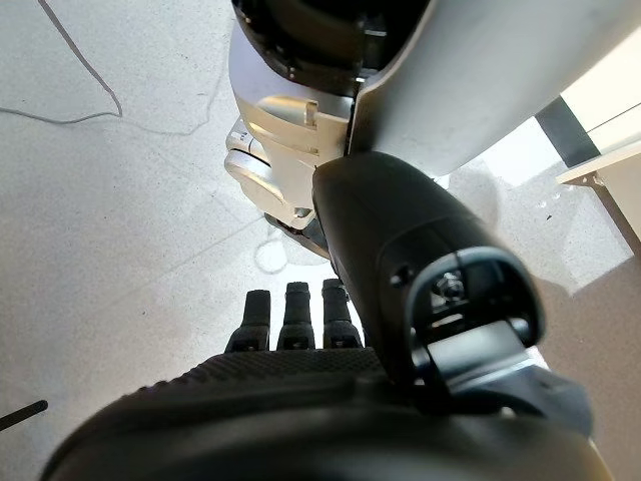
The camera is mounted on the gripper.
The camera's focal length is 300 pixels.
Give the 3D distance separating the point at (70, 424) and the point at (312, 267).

Around 60.9 centimeters.

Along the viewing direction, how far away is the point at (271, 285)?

Around 69.9 centimeters.

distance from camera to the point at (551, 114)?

Around 73.2 centimeters.

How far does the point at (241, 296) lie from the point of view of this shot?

Around 68.8 centimeters.

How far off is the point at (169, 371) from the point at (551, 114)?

Around 105.7 centimeters.

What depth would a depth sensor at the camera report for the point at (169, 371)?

Around 65.7 centimeters.

